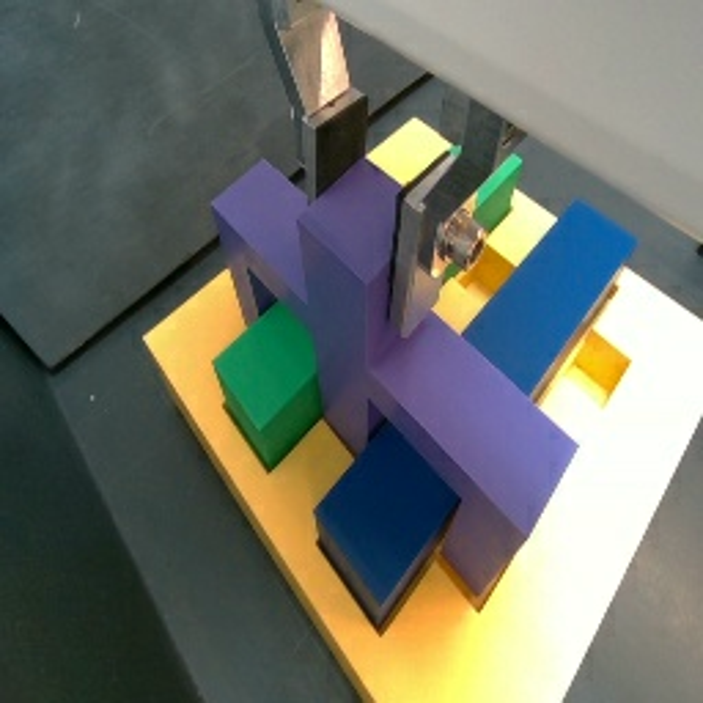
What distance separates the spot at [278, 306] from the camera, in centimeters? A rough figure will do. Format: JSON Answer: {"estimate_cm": 21}
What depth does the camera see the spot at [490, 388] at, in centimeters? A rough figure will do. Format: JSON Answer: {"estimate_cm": 14}
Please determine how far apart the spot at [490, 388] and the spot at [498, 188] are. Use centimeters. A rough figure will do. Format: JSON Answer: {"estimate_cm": 14}
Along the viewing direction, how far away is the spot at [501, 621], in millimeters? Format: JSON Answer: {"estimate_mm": 172}
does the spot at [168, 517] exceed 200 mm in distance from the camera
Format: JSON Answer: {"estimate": true}
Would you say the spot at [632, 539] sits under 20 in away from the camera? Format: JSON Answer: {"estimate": true}
